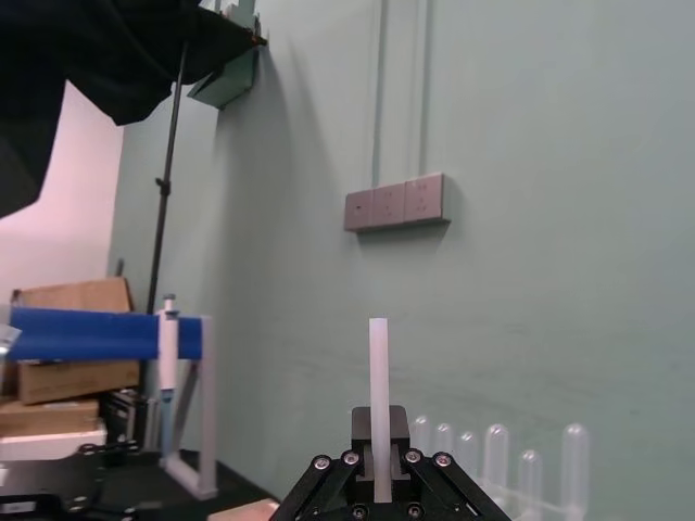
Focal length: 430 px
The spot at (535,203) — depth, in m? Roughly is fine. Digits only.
0.70
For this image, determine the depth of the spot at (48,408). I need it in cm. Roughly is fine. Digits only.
155
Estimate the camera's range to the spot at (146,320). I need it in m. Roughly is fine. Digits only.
0.65
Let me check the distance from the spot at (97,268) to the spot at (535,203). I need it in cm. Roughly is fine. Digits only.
257
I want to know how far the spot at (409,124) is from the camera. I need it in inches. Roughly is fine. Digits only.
36
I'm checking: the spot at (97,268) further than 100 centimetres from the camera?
yes
